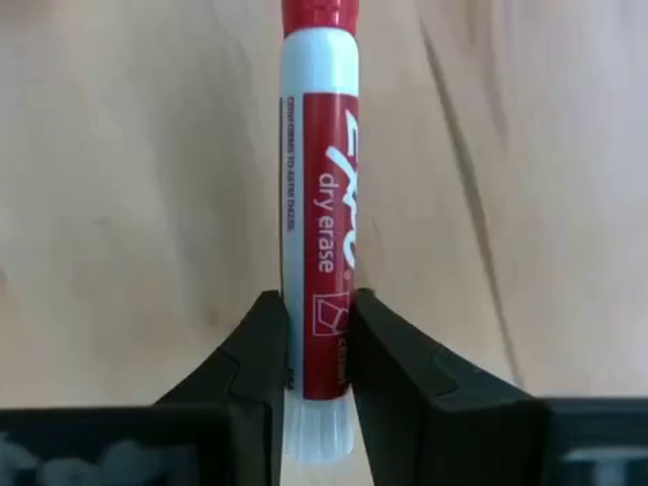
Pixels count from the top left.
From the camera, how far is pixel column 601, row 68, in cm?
12.6
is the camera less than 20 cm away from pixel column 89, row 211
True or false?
true
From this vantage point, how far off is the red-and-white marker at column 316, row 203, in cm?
8.8
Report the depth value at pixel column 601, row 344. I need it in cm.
13.5
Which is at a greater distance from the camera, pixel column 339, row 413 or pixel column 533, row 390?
pixel column 533, row 390
